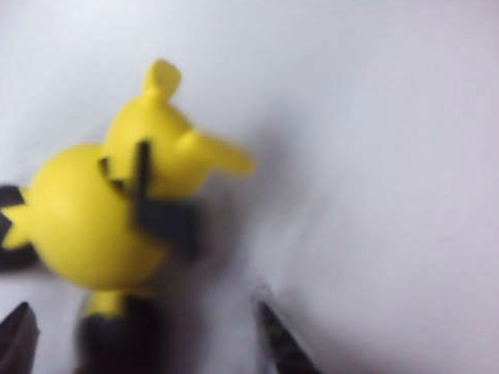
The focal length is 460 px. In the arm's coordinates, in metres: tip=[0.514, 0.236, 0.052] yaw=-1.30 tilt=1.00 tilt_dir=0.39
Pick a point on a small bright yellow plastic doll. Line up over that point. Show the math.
Small bright yellow plastic doll: at (123, 211)
Going straight down, the gripper lands at: (145, 308)
Error right in the image ≈ -0.002 m
Error up in the image ≈ 0.017 m
Image right, in the arm's axes = (cos(yaw), sin(yaw)) = (cos(-1.30), sin(-1.30)) = (0.267, -0.964)
Image up, in the arm's axes = (-sin(yaw), cos(yaw)) = (0.964, 0.267)
Move = error right × image right + error up × image up = -0.002 × (0.267, -0.964) + 0.017 × (0.964, 0.267) = (0.016, 0.006) m
New position = tip + move = (0.514, 0.236) + (0.016, 0.006) = (0.530, 0.242) m
Length of the move = √(0.016² + 0.006²) = 0.017 m
Lined up before the move (within 0.02 m)? 0.017 < 0.02, so yes
